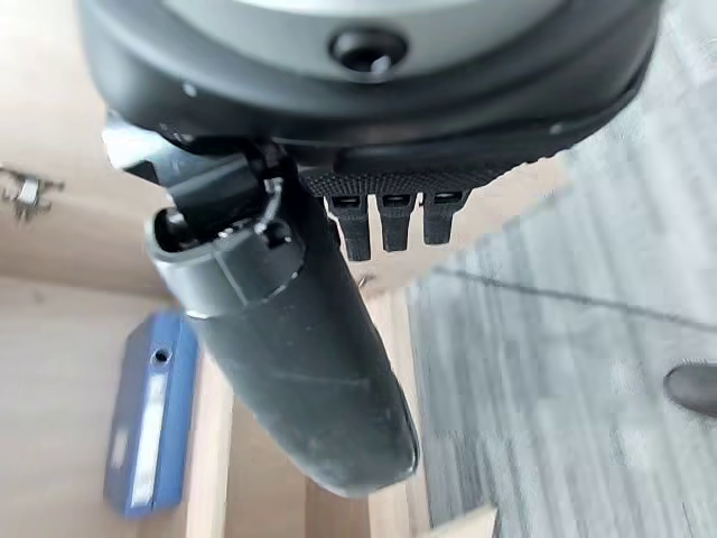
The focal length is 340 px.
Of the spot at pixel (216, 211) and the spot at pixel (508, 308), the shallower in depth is the spot at pixel (216, 211).
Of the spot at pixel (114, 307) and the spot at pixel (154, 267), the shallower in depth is the spot at pixel (154, 267).
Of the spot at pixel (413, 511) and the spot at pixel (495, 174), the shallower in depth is the spot at pixel (495, 174).
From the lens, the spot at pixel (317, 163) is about 6.4 centimeters away.
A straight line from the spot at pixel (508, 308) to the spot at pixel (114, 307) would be 77.4 centimeters long.
